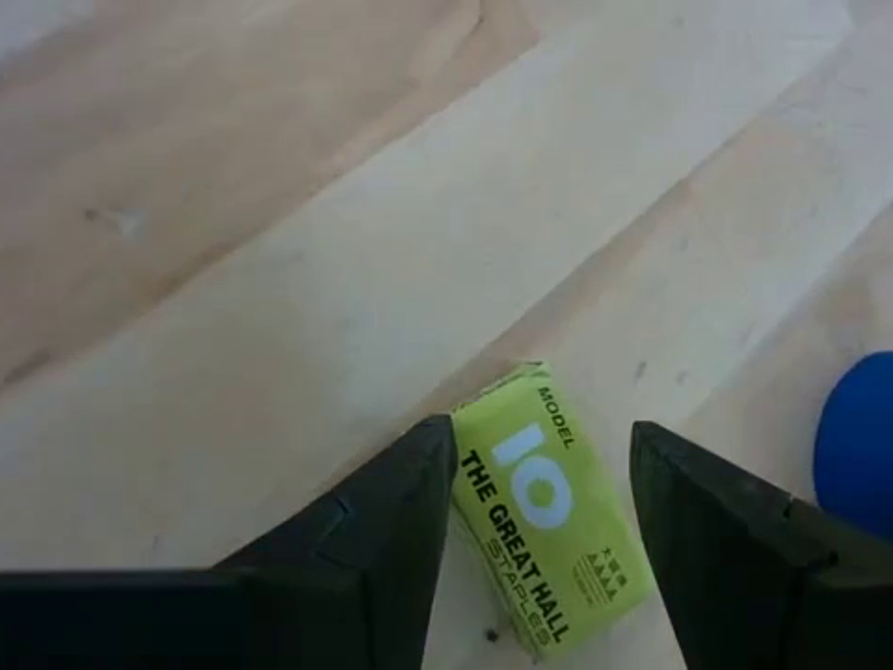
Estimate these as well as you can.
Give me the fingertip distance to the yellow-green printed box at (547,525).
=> My estimate: 0.6 inches.
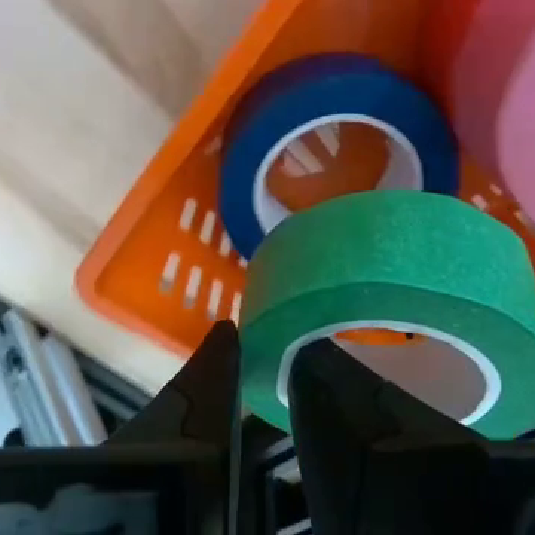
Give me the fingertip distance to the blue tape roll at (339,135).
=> My estimate: 2.6 inches.
